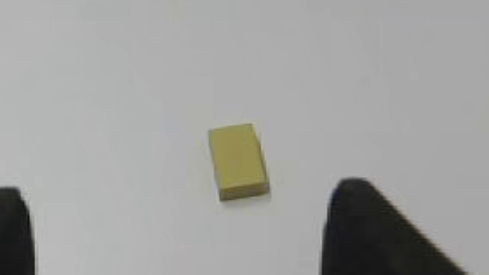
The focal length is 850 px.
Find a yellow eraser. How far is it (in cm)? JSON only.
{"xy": [239, 157], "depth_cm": 37.3}
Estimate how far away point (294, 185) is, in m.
0.376
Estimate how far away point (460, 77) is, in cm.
40.6
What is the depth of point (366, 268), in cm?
9.8
